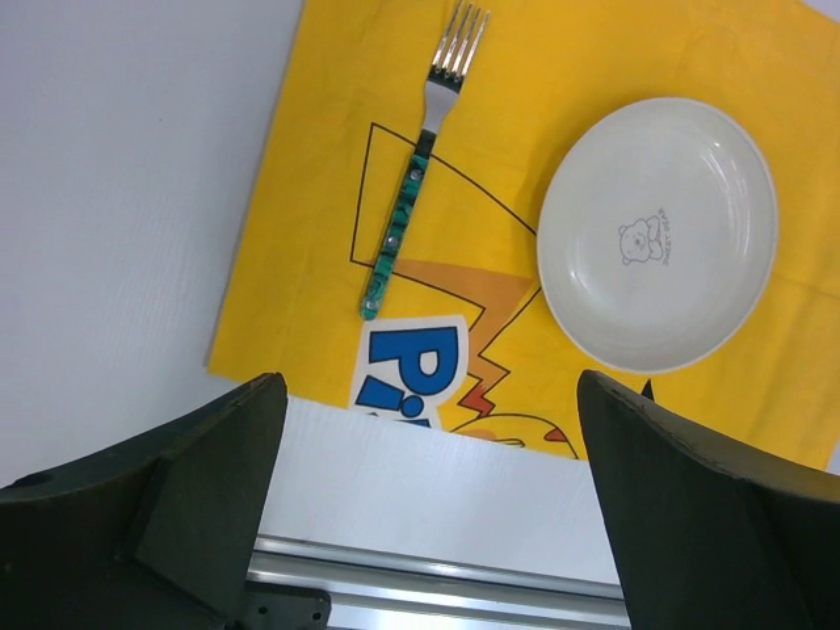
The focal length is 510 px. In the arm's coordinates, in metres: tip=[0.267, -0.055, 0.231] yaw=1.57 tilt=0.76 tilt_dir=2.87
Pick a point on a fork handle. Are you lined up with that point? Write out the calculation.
Fork handle: at (415, 173)
Where the gripper would land if lowered straight down: (357, 299)
Error right in the picture ≈ 0.039 m
Error up in the picture ≈ 0.084 m
Picture right, in the arm's axes = (cos(yaw), sin(yaw)) = (cos(1.57), sin(1.57)) = (0.001, 1.000)
Picture up, in the arm's axes = (-sin(yaw), cos(yaw)) = (-1.000, 0.001)
Move = error right × picture right + error up × picture up = 0.039 × (0.001, 1.000) + 0.084 × (-1.000, 0.001) = (-0.084, 0.039) m
Goal = tip + move = (0.267, -0.055) + (-0.084, 0.039) = (0.183, -0.016) m
Length of the move = √((-0.084)² + 0.039²) = 0.093 m
Lined up (within 0.02 m)? 0.093 ≥ 0.02, so no
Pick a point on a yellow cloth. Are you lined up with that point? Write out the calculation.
Yellow cloth: at (558, 64)
Where the gripper would land if lowered straight down: (357, 299)
Error right in the picture ≈ 0.142 m
Error up in the picture ≈ 0.161 m
Picture right, in the arm's axes = (cos(yaw), sin(yaw)) = (cos(1.57), sin(1.57)) = (0.001, 1.000)
Picture up, in the arm's axes = (-sin(yaw), cos(yaw)) = (-1.000, 0.001)
Move = error right × picture right + error up × picture up = 0.142 × (0.001, 1.000) + 0.161 × (-1.000, 0.001) = (-0.161, 0.142) m
Goal = tip + move = (0.267, -0.055) + (-0.161, 0.142) = (0.106, 0.087) m
Length of the move = √((-0.161)² + 0.142²) = 0.215 m
Lined up (within 0.02 m)? 0.215 ≥ 0.02, so no
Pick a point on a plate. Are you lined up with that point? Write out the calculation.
Plate: at (658, 235)
Where the gripper would land if lowered straight down: (357, 299)
Error right in the picture ≈ 0.230 m
Error up in the picture ≈ 0.043 m
Picture right, in the arm's axes = (cos(yaw), sin(yaw)) = (cos(1.57), sin(1.57)) = (0.001, 1.000)
Picture up, in the arm's axes = (-sin(yaw), cos(yaw)) = (-1.000, 0.001)
Move = error right × picture right + error up × picture up = 0.230 × (0.001, 1.000) + 0.043 × (-1.000, 0.001) = (-0.043, 0.230) m
Goal = tip + move = (0.267, -0.055) + (-0.043, 0.230) = (0.224, 0.175) m
Length of the move = √((-0.043)² + 0.230²) = 0.234 m
Lined up (within 0.02 m)? 0.234 ≥ 0.02, so no
